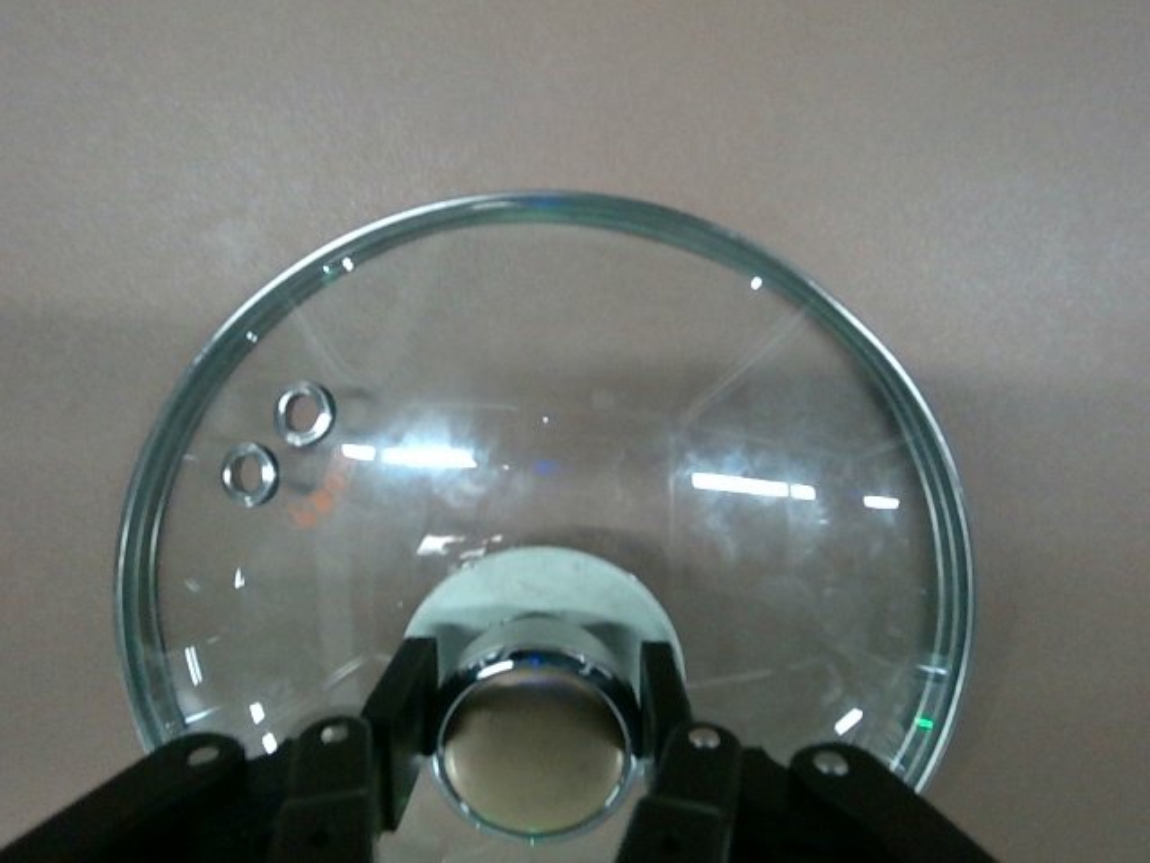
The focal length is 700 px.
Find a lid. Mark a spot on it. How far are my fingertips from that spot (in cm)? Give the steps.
Where the fingertips would meet: at (536, 702), depth ≈ 16.4 cm
Lid: at (489, 376), depth ≈ 19.3 cm
Forward = object depth - fingertip depth = 19.3 - 16.4 = 2.9 cm
Right of the fingertips ≈ -1.5 cm
Down from the fingertips ≈ -8.0 cm
Distance = √(forward² + right² + down²) = √(2.9² + (-1.5)² + (-8.0)²) = 8.6 cm
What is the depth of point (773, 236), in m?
0.190
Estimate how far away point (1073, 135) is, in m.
0.187
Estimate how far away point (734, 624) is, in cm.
20.7
